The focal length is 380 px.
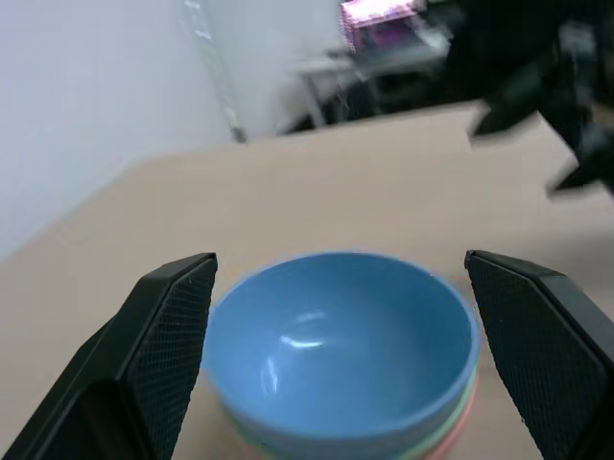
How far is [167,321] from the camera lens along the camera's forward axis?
0.229ft

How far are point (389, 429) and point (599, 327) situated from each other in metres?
0.107

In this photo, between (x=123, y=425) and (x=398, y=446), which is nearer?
(x=123, y=425)

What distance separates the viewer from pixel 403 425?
0.149m

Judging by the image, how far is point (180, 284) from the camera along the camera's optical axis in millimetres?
77

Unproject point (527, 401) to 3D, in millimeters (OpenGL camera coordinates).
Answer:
(45, -35, -76)

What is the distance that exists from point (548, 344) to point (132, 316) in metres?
0.075

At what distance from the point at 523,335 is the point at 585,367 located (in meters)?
0.016

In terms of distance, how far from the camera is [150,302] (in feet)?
0.227

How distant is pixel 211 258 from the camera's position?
0.329 feet

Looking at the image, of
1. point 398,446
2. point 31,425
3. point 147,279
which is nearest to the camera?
point 31,425

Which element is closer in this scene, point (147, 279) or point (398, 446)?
point (147, 279)

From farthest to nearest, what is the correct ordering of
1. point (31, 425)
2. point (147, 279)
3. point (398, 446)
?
point (398, 446) → point (147, 279) → point (31, 425)

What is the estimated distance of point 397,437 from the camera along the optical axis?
151 millimetres

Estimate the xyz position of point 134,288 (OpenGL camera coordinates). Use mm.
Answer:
(-34, -11, -74)

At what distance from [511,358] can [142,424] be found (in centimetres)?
7.4

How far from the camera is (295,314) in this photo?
25.4cm

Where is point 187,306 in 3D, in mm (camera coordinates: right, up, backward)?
(-26, -16, -81)

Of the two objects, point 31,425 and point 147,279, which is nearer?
point 31,425

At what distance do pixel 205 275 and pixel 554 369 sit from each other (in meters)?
0.076

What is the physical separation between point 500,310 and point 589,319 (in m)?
0.023

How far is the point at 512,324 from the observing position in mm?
81

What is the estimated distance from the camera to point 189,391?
0.267 feet
